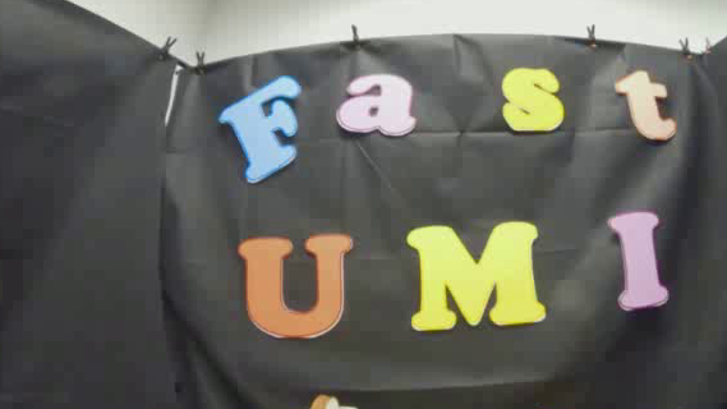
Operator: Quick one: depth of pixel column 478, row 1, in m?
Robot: About 1.417 m from the camera.
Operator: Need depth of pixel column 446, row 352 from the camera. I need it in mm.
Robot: It's roughly 993 mm from the lens.
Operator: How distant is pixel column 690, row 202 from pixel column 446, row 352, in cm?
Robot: approx 91.6 cm
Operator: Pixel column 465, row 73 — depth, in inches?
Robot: Close to 49.5 in.
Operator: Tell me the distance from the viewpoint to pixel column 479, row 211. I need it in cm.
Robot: About 111.1 cm.
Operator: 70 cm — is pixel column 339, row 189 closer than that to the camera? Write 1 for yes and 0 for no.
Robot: 0
